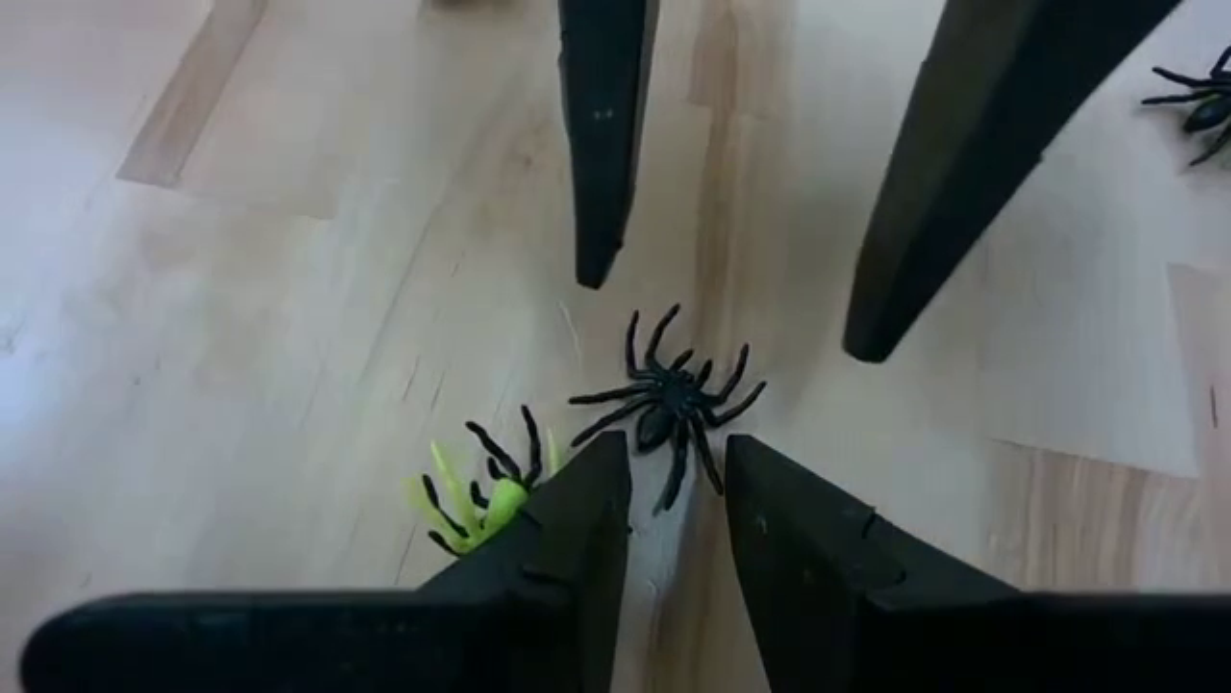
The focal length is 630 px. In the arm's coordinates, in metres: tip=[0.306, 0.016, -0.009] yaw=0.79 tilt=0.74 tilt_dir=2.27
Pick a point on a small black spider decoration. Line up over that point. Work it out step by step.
Small black spider decoration: pixel (670, 401)
Spot straight below the gripper: (677, 462)
Gap right in the image ≈ -0.001 m
Gap up in the image ≈ 0.011 m
Image right, in the arm's axes = (cos(yaw), sin(yaw)) = (cos(0.79), sin(0.79)) = (0.704, 0.710)
Image up, in the arm's axes = (-sin(yaw), cos(yaw)) = (-0.710, 0.704)
Move = gap right · image right + gap up · image up = -0.001 · (0.704, 0.710) + 0.011 · (-0.710, 0.704) = (-0.009, 0.007) m
New position = tip + move = (0.306, 0.016) + (-0.009, 0.007) = (0.297, 0.023) m
Length of the move = √((-0.009)² + 0.007²) = 0.011 m
Lined up already (within 0.02 m)? 0.011 < 0.02, so yes
